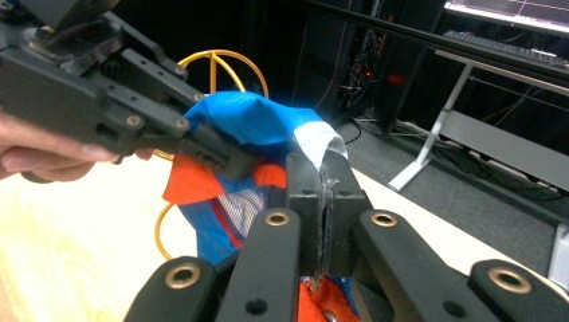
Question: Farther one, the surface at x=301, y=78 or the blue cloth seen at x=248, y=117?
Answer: the surface at x=301, y=78

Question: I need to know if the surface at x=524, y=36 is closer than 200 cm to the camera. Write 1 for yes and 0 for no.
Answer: 1

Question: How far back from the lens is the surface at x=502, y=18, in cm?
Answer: around 123.5 cm

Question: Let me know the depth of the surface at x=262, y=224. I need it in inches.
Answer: around 2.7 in

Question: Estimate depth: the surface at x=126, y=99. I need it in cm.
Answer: around 13.4 cm

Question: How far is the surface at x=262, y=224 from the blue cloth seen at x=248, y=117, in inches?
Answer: around 2.9 in

